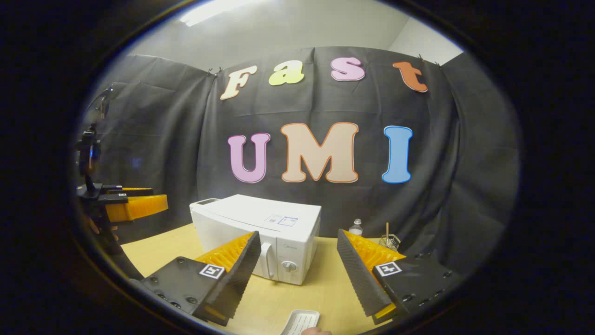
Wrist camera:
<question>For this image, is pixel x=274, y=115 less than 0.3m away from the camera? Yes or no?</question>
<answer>No.</answer>
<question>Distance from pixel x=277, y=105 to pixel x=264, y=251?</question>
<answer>Roughly 0.746m.</answer>
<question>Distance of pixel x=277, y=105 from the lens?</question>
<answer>Roughly 0.719m.</answer>
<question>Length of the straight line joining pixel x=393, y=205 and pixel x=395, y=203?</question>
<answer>Roughly 0.016m.</answer>
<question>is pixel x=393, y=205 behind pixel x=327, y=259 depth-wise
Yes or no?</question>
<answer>Yes.</answer>
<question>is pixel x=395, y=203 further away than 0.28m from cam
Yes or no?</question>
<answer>Yes.</answer>
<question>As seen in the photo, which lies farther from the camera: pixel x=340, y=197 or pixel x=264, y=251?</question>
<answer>Pixel x=340, y=197.</answer>
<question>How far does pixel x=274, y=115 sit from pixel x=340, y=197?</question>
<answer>Roughly 0.577m.</answer>
